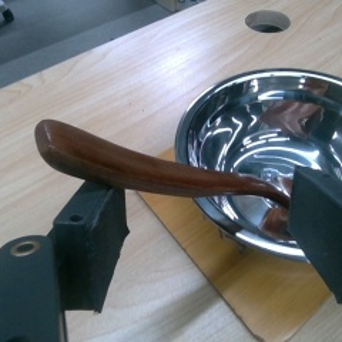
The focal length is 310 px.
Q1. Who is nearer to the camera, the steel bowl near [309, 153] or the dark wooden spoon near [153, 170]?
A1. That would be the dark wooden spoon.

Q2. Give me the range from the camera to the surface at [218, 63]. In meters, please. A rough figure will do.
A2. The depth is 0.30 meters.

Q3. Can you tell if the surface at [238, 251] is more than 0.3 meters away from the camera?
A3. No

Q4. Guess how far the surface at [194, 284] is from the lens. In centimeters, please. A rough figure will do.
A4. The camera is 18 centimeters from the surface at [194, 284].

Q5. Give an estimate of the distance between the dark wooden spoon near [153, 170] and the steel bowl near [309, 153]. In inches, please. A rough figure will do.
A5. Best guess: 6 inches.

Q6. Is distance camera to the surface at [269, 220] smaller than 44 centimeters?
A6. Yes

